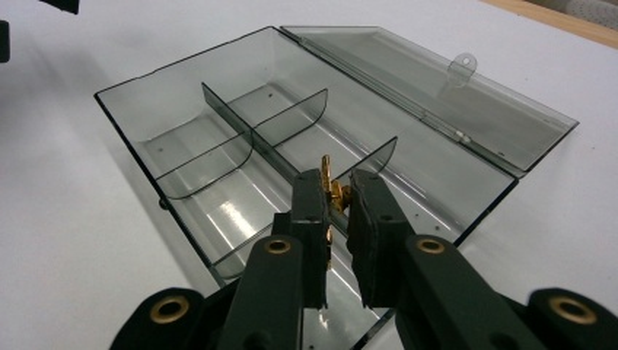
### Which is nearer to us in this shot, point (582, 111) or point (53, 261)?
Point (53, 261) is closer to the camera.

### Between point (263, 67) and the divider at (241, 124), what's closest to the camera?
Going with the divider at (241, 124).

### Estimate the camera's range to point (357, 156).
I'd estimate 20.2 cm.

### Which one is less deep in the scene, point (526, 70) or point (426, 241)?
Looks like point (426, 241).

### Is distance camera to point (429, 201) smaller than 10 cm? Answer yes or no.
No

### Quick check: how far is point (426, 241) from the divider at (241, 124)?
My estimate is 14.6 cm.

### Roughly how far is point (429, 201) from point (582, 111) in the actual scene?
Roughly 15.5 cm in a straight line.

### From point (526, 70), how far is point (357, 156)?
Around 18.0 cm, point to point.

